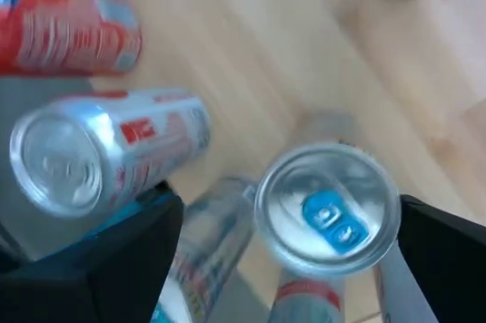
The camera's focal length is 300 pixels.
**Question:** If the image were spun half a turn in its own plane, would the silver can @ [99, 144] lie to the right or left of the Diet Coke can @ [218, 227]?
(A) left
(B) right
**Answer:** (B) right

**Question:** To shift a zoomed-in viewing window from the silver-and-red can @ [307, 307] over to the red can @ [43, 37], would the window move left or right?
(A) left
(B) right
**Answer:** (A) left

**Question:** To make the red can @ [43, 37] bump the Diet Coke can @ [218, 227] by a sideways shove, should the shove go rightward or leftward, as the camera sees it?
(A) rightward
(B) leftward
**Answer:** (A) rightward

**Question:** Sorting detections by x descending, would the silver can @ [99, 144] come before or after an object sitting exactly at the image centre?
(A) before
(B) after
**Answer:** (B) after

